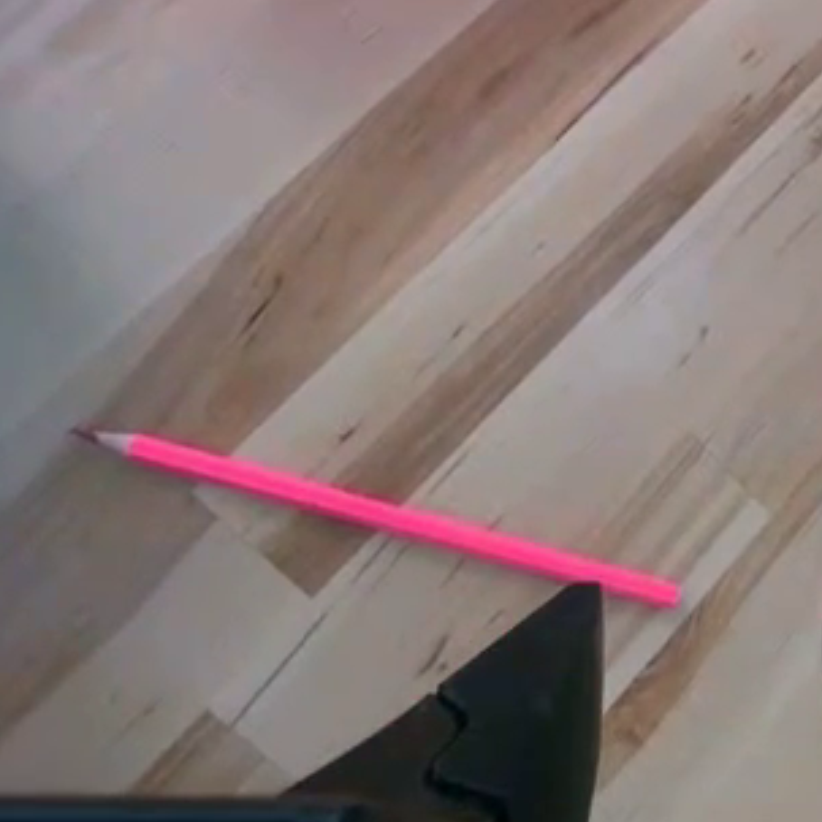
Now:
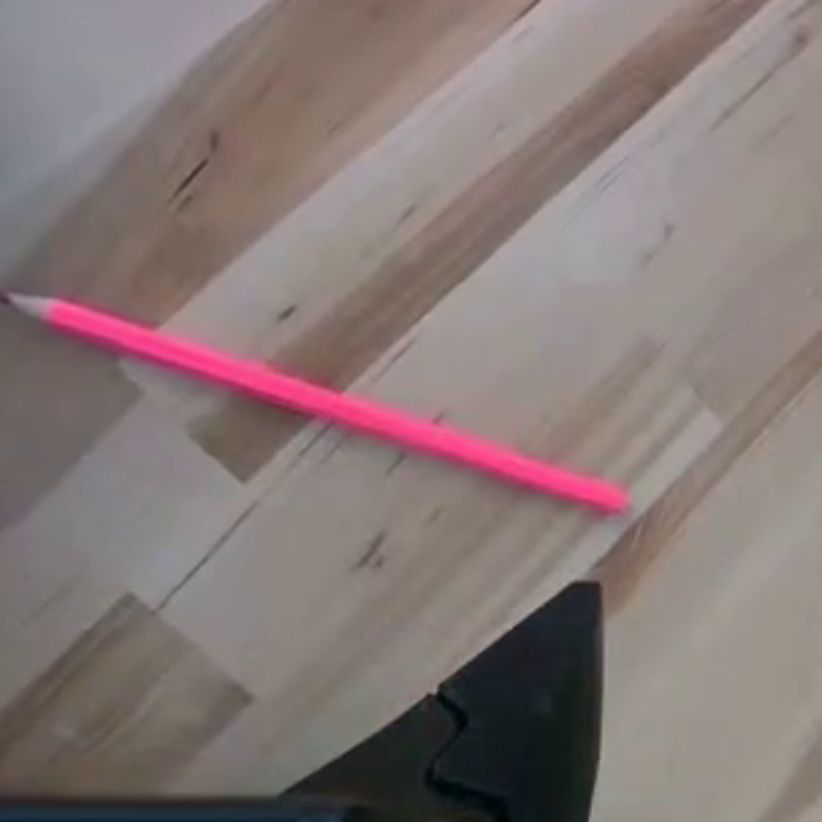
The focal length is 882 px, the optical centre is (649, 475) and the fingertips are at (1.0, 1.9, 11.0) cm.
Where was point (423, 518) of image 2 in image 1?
[483, 621]
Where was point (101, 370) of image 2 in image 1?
[179, 497]
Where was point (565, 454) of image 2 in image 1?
[616, 552]
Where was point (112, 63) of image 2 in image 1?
[185, 219]
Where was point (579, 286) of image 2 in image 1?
[620, 390]
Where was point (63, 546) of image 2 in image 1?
[147, 667]
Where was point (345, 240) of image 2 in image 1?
[399, 362]
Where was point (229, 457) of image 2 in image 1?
[298, 573]
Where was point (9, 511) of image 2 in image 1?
[100, 634]
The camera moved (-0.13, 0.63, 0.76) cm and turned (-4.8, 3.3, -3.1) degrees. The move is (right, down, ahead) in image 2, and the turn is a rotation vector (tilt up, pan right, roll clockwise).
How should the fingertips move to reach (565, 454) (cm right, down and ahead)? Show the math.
Match in image 1: (616, 552)
Lens distortion: small
With the camera's turn undone = (616, 552) rotated by (4.8, -3.3, 3.1) degrees = (563, 475)
Disparity in y = 475 - 454 = 21 px
Pixels from centre = 475 - 475 = 0 px
Depth = (focal length × move down - pixels from centre × move ahead) / disparity = (882 × 0.63 - 0 × 0.76) / 21 = (555.66 - 0) / 21 = 555.66 / 21 = 26.5 cm
Right of the camera = (x - centre x) × depth / focal length = (565 - 649) × 26.5 / 882 = -2.5 cm
Down from the camera = (y - centre y) × depth / focal length = (454 - 475) × 26.5 / 882 = -0.6 cm
From the fingertips = (right, down, depth) - fingertips = (-2.5, -0.6, 26.5) - (1.0, 1.9, 11.0) = (-3.5, -2.5, 15.5) cm
If I closed now, would that point be between the fingertips? no
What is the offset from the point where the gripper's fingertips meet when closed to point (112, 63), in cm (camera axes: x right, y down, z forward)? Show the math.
Match in image 1: (185, 219)
Lens distortion: small
With the camera's turn undone = (185, 219) rotated by (4.8, -3.3, 3.1) degrees = (120, 99)
Disparity in y = 99 - 63 = 36 px
Pixels from centre = 99 - 475 = -376 px
Depth = (focal length × move down - pixels from centre × move ahead) / disparity = (882 × 0.63 - (-376) × 0.76) / 36 = (555.66 - (-285.76)) / 36 = 841.42 / 36 = 23.4 cm
Right of the camera ≈ -14.4 cm
Down from the camera ≈ -11.1 cm
From the fingertips = (right, down, depth) - fingertips = (-14.4, -11.1, 23.4) - (1.0, 1.9, 11.0) = (-15.4, -13.0, 12.4) cm
If I closed now, would that point be between the fingertips? no
